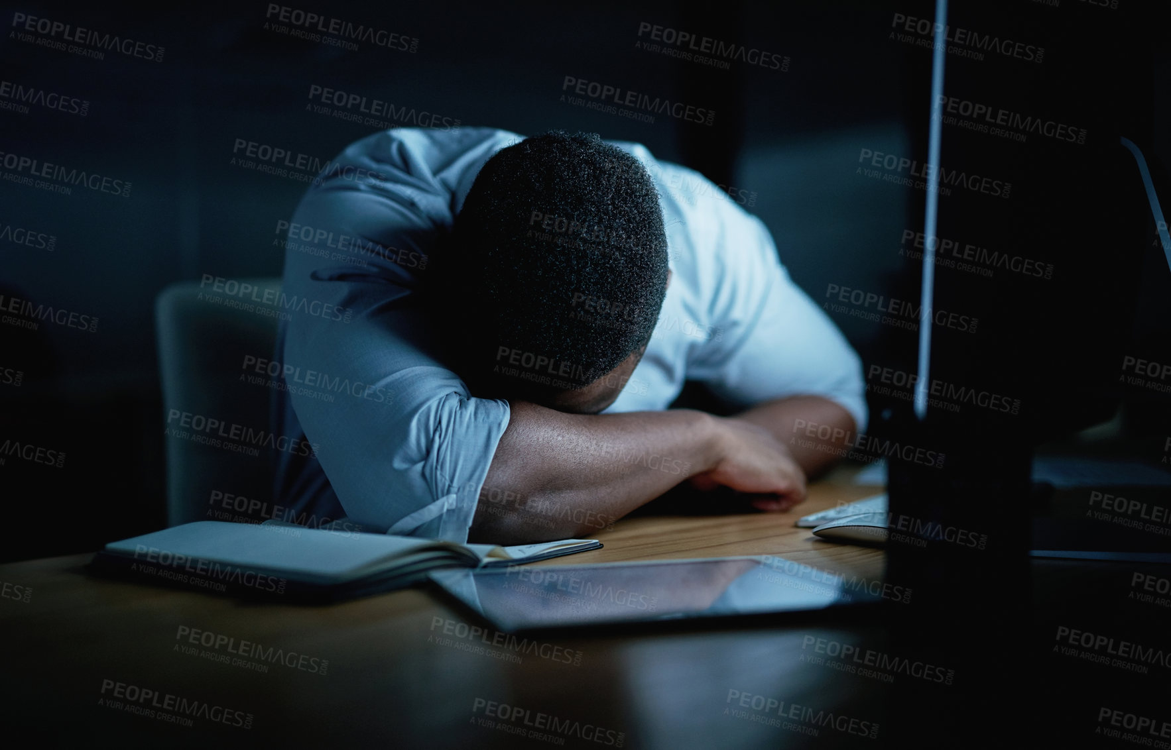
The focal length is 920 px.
[request] how long is the thing, the tablet on desk
Answer in a sentence.
[reply] It's 23.2 centimetres long.
[request] how long is the thing, the open notebook
Answer in a sentence.
[reply] It's 28.2 centimetres long.
[request] depth from camera for the tablet on desk
Tell me briefly.
[reply] Roughly 49.0 centimetres.
